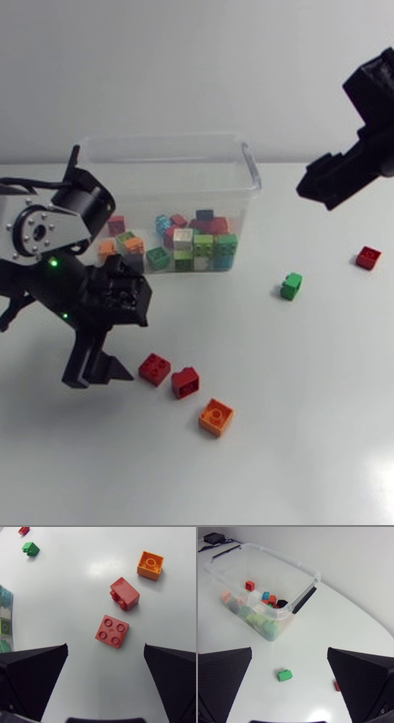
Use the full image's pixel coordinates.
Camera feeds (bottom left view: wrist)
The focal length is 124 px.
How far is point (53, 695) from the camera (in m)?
0.158
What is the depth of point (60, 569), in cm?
20.3
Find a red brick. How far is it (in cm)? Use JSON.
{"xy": [111, 630], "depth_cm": 14.3}
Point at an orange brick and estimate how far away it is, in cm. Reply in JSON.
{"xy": [150, 564], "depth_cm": 15.8}
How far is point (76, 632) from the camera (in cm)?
17.2
